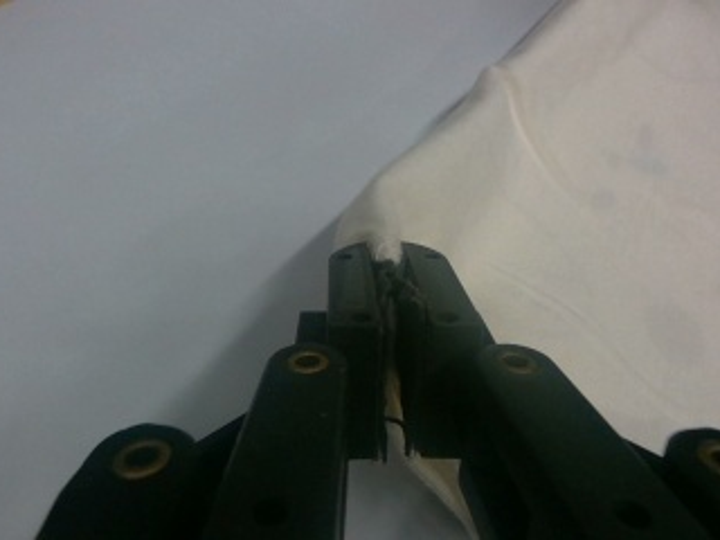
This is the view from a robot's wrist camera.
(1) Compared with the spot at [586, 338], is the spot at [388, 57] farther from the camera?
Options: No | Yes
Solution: Yes
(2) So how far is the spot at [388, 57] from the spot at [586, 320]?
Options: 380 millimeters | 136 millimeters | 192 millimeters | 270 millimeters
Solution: 136 millimeters
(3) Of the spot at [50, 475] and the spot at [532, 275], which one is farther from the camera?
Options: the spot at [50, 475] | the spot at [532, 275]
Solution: the spot at [532, 275]
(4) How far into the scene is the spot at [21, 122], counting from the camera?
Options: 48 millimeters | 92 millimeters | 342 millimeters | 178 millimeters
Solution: 178 millimeters
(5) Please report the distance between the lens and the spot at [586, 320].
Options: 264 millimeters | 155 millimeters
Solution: 155 millimeters
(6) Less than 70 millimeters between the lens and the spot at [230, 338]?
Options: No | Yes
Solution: No
